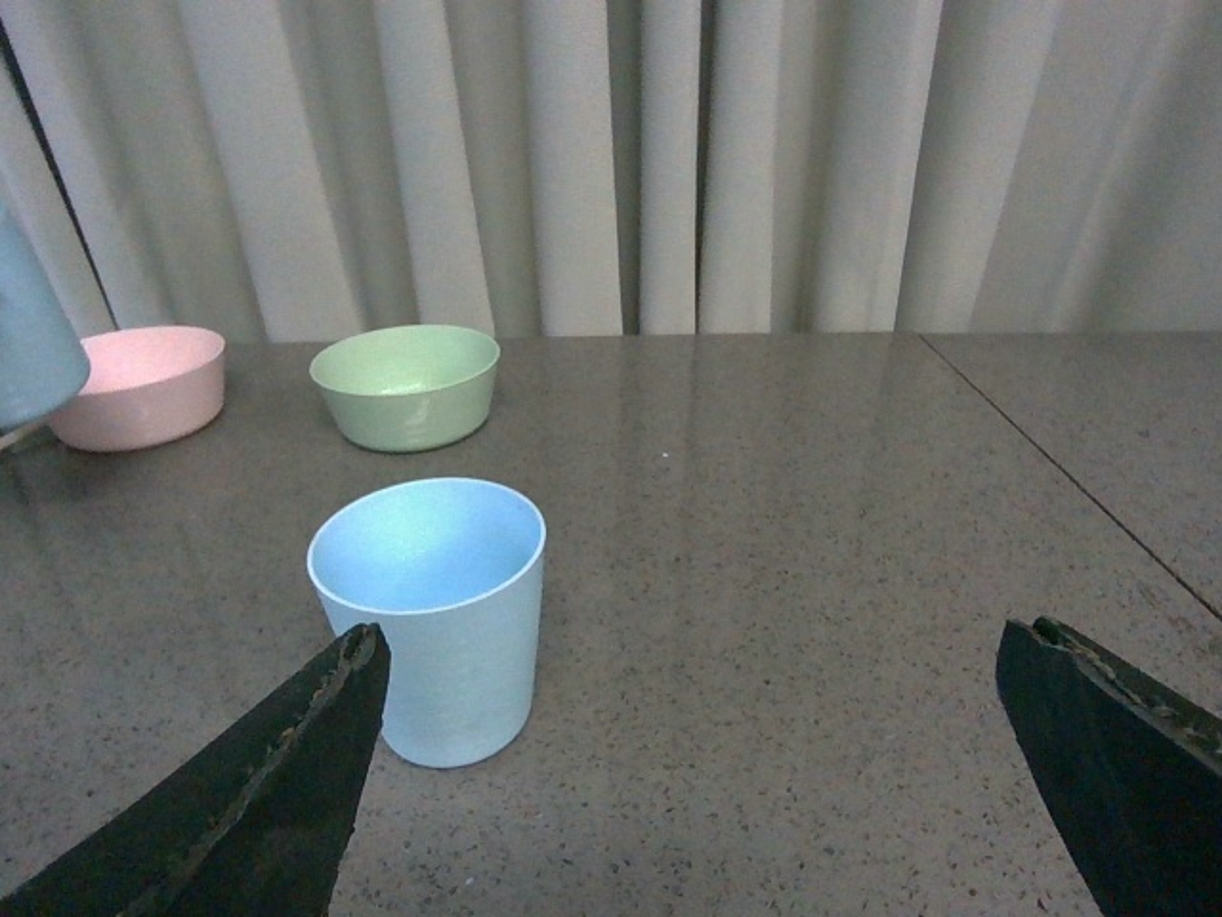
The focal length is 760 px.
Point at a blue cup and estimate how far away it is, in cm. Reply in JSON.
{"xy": [434, 562], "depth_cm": 29.0}
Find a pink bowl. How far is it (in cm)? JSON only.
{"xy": [155, 386], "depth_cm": 45.6}
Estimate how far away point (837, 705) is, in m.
0.294
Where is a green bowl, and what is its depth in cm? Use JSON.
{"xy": [396, 402], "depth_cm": 44.2}
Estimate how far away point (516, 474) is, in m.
0.448
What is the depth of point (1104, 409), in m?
0.516
